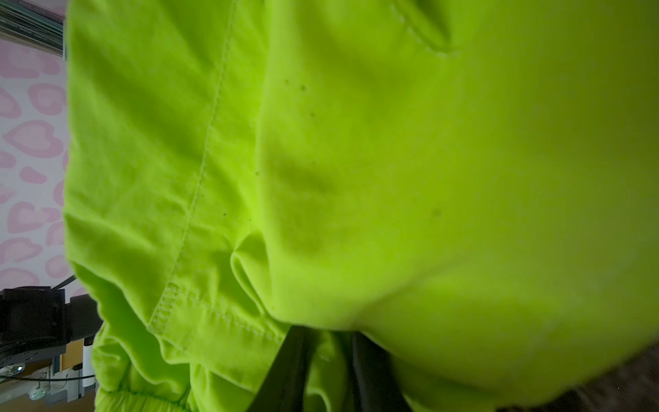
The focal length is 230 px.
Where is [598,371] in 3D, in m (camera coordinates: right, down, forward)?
(0.071, 0.040, 0.060)

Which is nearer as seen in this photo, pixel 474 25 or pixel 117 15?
pixel 474 25

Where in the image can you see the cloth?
(356,160)

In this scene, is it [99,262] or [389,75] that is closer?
[389,75]

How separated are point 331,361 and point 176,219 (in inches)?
3.08

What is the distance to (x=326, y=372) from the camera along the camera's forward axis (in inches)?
3.02

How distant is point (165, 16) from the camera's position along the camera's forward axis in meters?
0.077

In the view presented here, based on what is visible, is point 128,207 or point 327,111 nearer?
point 327,111

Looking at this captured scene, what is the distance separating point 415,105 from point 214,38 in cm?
6.8

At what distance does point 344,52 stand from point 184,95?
0.198 feet

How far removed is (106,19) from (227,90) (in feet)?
0.159

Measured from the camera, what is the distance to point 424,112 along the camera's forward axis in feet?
0.198

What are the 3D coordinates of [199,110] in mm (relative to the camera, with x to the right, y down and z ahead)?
(-46, -32, 83)

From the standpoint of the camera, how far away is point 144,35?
0.080 metres

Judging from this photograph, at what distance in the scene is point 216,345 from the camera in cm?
10.2

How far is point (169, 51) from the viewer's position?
8.0 centimetres

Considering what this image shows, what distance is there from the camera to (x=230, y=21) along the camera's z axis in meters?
0.074

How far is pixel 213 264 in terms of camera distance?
9.9 centimetres
